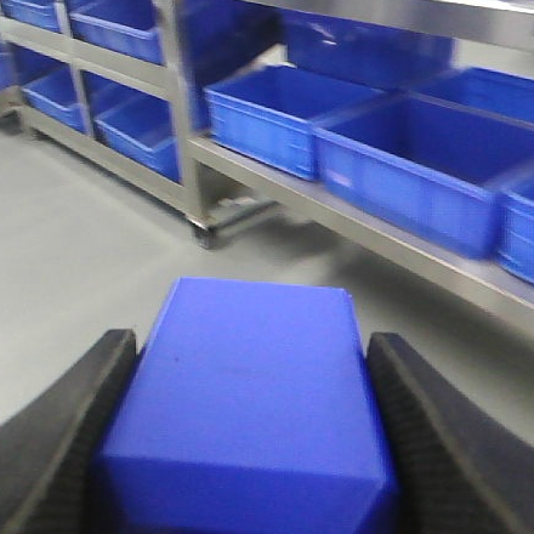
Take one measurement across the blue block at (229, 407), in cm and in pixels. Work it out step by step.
Physical size ~ 4.4 cm
Endpoints: (119, 407), (375, 407)
Size in the image = 375 - 119 = 256 px
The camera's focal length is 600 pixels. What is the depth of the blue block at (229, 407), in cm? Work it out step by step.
Depth = focal length * physical size / size in the image = 600 * 4.4 / 256 = 10.3 cm
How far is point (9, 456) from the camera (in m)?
0.078
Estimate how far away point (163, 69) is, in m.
1.786
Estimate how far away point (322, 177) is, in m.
1.460
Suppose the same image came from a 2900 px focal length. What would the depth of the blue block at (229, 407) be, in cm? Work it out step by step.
Depth = focal length * physical size / size in the image = 2900 * 4.4 / 256 = 49.8 cm
